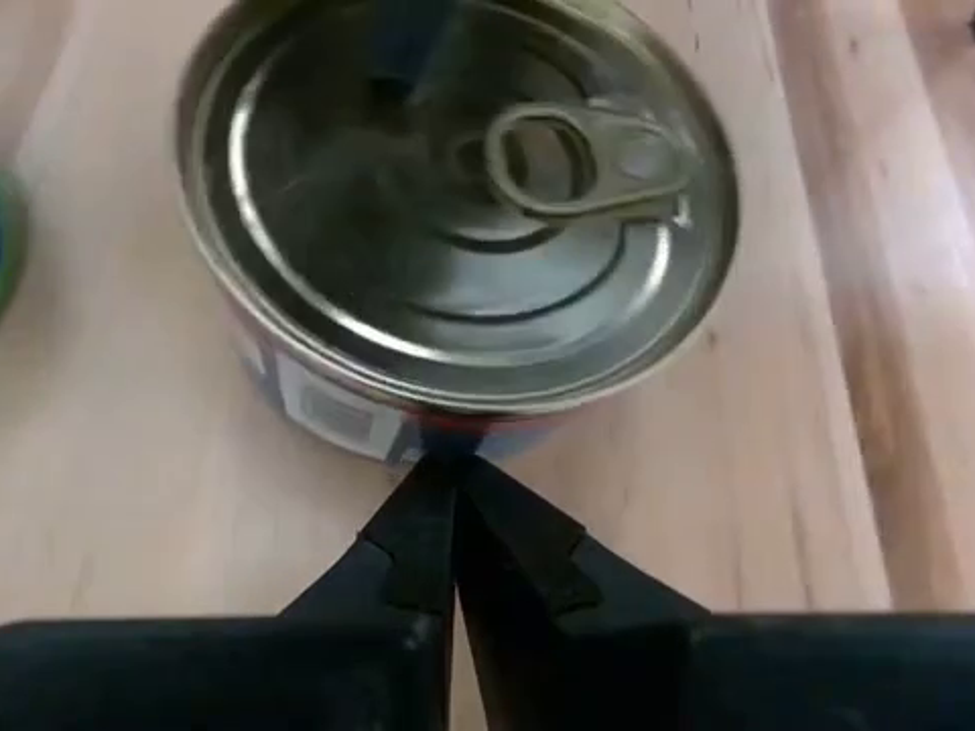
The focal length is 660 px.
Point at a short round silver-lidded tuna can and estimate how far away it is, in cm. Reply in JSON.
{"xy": [464, 230], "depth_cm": 9.3}
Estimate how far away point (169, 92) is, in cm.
15.3
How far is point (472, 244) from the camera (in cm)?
9.3
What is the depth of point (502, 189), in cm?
9.4
